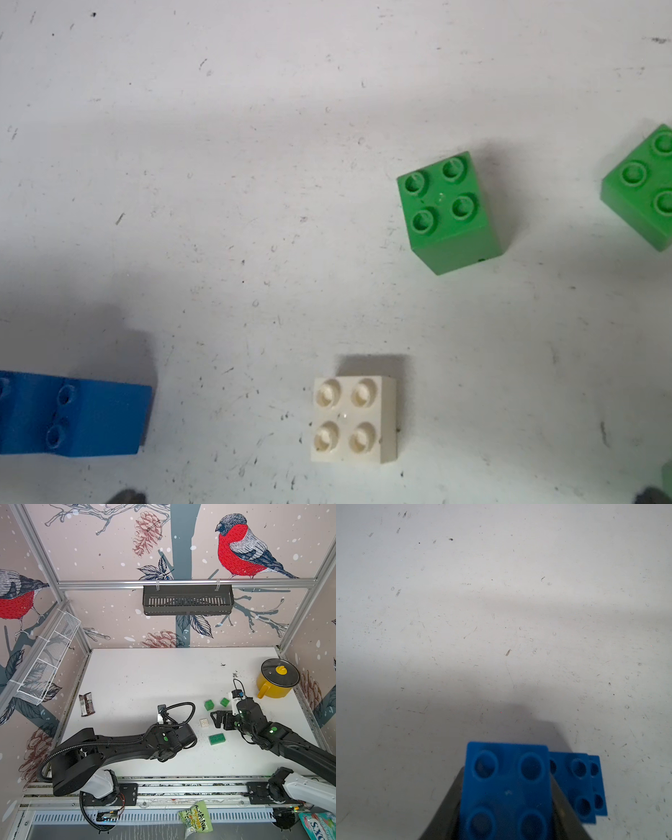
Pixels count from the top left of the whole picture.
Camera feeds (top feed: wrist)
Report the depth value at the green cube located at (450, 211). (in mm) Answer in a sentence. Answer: Relative to the camera, the green cube located at (450, 211) sits at a depth of 189 mm.
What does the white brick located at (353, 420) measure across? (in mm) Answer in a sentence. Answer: The white brick located at (353, 420) has a width of 35 mm.
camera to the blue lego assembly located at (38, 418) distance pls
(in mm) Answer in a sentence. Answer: The distance between the lens and the blue lego assembly located at (38, 418) is 218 mm.
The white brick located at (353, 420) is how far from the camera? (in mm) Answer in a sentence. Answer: From the viewpoint of this photo, the white brick located at (353, 420) is 198 mm away.
